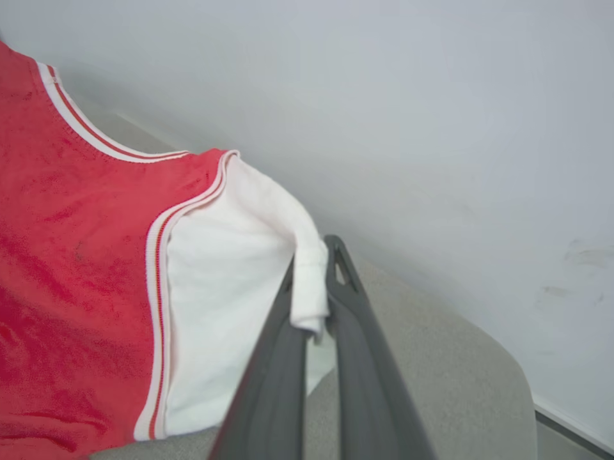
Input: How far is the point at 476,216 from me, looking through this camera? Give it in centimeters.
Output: I'd say 50.0 centimeters.
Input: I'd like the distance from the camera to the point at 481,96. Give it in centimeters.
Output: Looks like 38.4 centimeters.
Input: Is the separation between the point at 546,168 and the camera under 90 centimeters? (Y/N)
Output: Y
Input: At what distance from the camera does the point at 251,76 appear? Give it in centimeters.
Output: 50.0 centimeters or so.
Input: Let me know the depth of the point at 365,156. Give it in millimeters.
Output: Approximately 511 millimeters.
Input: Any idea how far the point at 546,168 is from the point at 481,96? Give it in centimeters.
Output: Roughly 13.8 centimeters.
